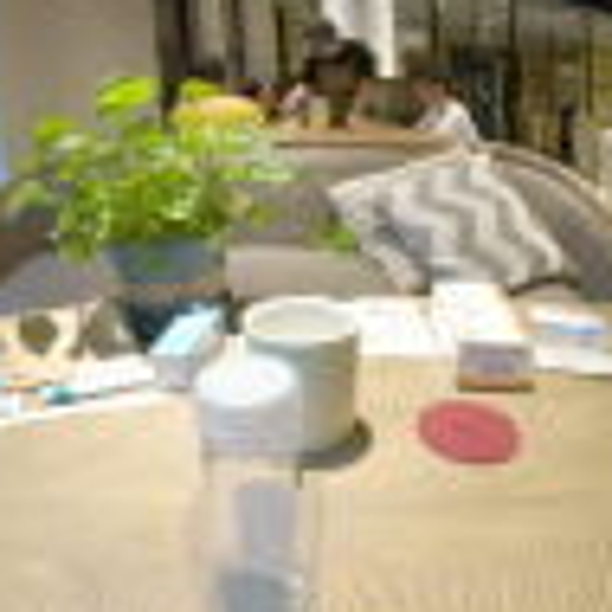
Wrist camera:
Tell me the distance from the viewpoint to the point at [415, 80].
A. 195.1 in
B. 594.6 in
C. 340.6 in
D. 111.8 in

D. 111.8 in

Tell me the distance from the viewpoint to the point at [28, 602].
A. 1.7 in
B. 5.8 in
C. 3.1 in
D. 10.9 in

D. 10.9 in

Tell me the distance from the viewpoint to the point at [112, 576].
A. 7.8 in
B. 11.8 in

B. 11.8 in

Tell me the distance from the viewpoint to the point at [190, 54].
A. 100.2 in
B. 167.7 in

B. 167.7 in

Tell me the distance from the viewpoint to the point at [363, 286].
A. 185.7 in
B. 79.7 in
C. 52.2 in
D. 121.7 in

C. 52.2 in

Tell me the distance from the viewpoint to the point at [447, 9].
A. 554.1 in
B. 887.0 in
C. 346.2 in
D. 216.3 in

D. 216.3 in

